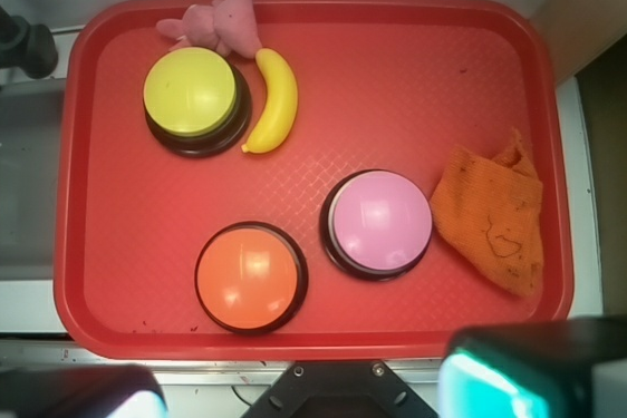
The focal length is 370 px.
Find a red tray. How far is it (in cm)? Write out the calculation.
Location: (414, 60)
Edges: (59, 177), (565, 177)
Apparent size = 565 − 59 = 506 px
Actual size ≈ 41.9 cm
Distance = focal length × actual size / apparent size = 370 × 41.9 / 506 = 30.6 cm
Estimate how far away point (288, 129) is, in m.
0.30
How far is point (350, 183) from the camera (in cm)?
27.9
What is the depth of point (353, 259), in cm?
27.8
